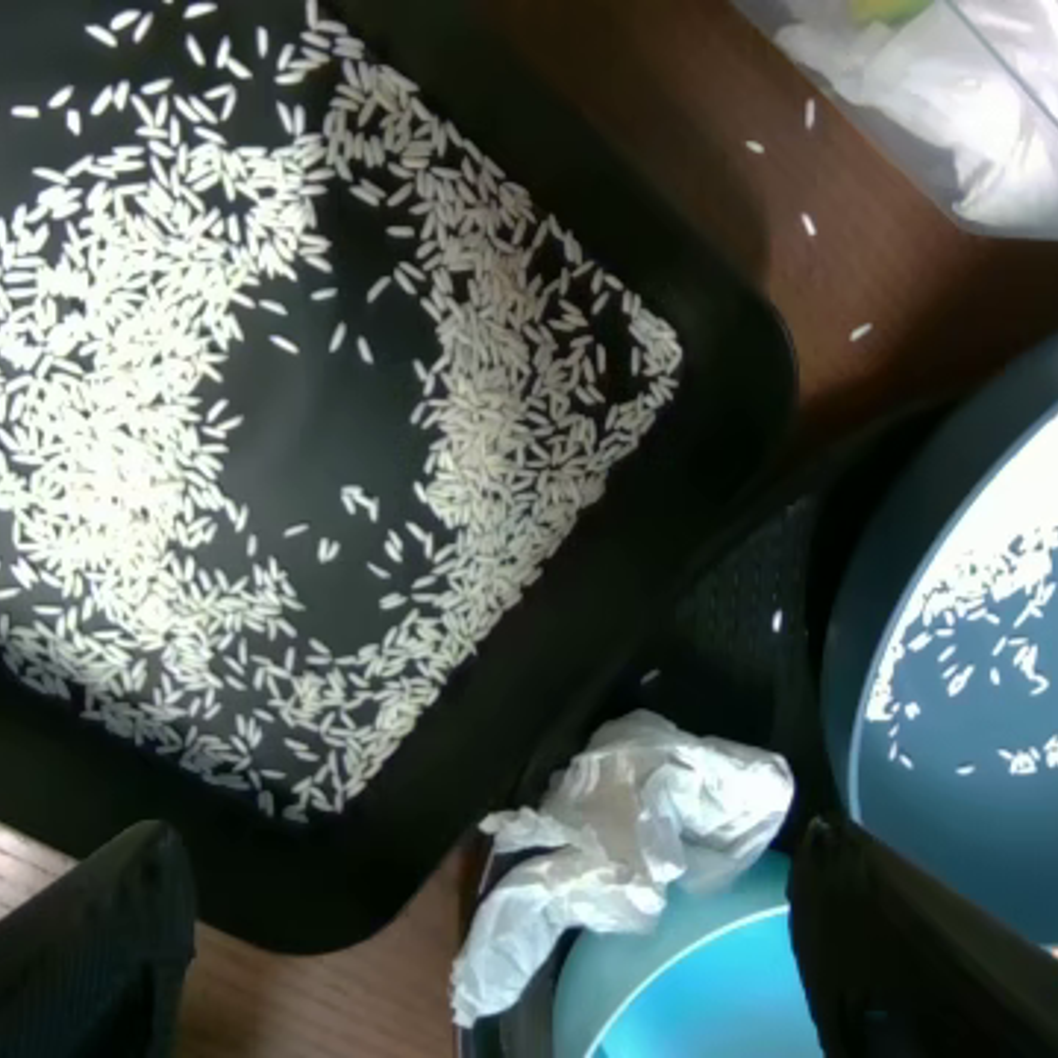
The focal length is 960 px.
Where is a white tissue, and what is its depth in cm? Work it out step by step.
Pixel: (659, 812)
Endpoints: (553, 780), (644, 931)
Apparent span = √((644 - 553)² + (931 - 780)²) = 176 px
Physical span ≈ 4.5 cm
Depth = focal length × physical span / apparent span = 960 × 4.5 / 176 = 24.5 cm
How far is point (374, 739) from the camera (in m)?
0.252
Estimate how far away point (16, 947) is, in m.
0.068
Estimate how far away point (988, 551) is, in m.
0.267
